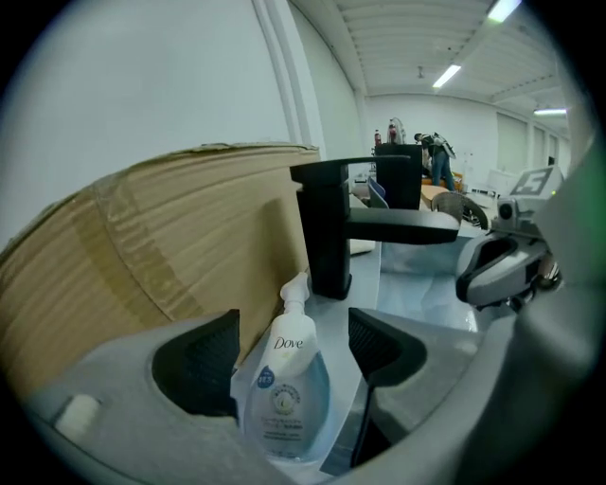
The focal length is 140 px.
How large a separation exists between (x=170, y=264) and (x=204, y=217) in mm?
40

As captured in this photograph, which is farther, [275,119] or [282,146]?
[275,119]

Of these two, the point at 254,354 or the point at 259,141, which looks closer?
the point at 254,354

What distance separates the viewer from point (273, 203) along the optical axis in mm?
159

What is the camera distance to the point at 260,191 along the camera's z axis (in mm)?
140

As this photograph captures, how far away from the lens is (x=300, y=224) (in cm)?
21.5

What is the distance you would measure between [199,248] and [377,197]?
84.2cm

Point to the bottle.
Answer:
[284, 388]

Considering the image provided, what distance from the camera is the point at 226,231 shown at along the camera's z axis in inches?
4.32

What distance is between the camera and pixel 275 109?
19.0 centimetres

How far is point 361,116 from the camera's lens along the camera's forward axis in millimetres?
2066

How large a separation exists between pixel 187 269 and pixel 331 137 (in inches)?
55.89

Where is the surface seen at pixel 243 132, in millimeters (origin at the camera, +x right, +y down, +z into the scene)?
(-74, -140, 150)

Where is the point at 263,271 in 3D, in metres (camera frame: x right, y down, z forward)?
(-0.042, 0.033, 0.152)

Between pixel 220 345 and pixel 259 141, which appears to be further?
pixel 259 141

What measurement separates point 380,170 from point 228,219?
1298mm

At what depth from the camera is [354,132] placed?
6.256 feet

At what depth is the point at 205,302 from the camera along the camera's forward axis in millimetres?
95
